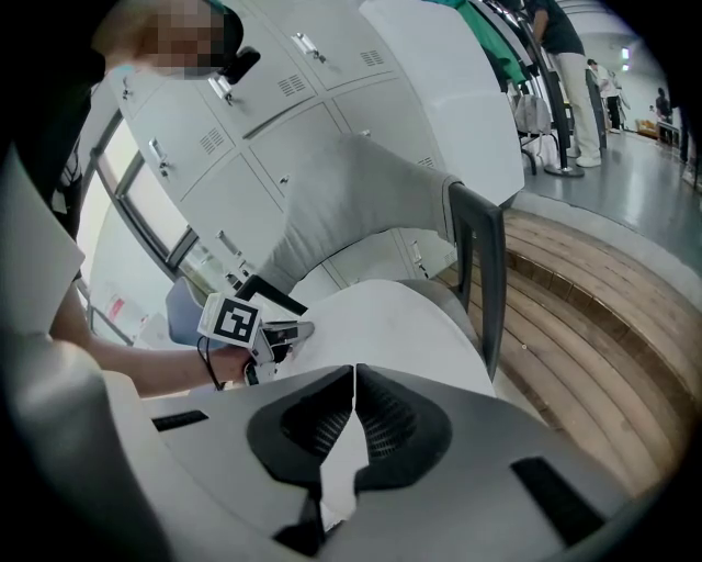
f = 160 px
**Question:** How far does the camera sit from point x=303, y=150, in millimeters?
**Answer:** 413 millimeters

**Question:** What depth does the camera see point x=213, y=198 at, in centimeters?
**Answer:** 40.1 centimeters

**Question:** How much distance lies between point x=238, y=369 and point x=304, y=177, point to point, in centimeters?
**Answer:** 46.2 centimeters

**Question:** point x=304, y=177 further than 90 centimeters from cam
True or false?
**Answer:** false

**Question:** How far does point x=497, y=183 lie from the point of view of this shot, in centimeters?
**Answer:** 54.2 centimeters

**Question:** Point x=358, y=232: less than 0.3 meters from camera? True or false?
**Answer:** false

